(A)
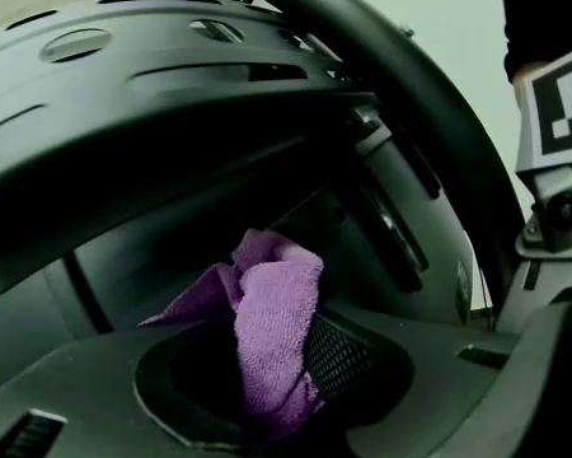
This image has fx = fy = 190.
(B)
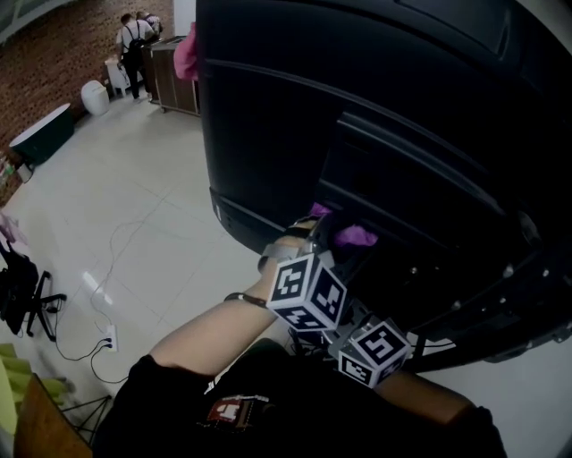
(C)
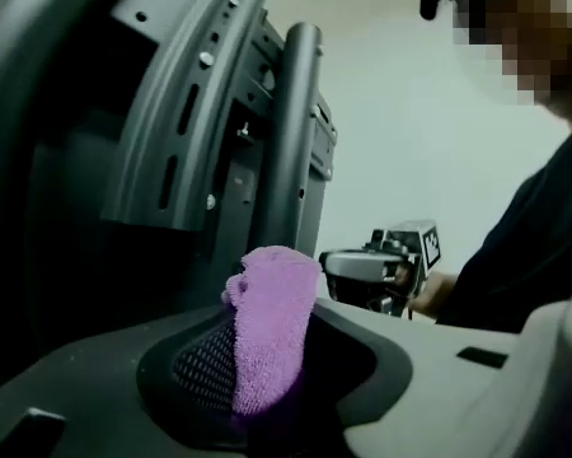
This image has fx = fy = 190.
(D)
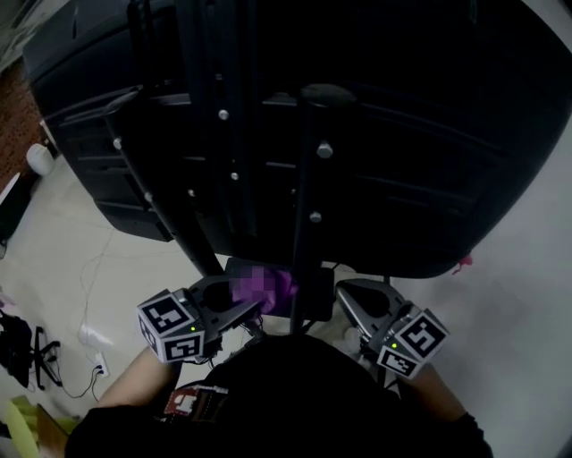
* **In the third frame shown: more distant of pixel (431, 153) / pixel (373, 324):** pixel (431, 153)
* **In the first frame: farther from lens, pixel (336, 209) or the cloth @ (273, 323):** pixel (336, 209)
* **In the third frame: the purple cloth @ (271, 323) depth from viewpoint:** 0.082 m
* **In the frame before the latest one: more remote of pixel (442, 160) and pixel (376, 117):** pixel (376, 117)
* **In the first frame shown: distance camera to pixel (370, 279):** 0.149 m
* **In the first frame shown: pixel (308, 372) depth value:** 0.090 m
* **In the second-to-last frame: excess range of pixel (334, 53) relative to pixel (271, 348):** 0.706 m
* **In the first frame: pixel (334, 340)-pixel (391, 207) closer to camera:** pixel (334, 340)
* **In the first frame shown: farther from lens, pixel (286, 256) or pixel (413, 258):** pixel (413, 258)
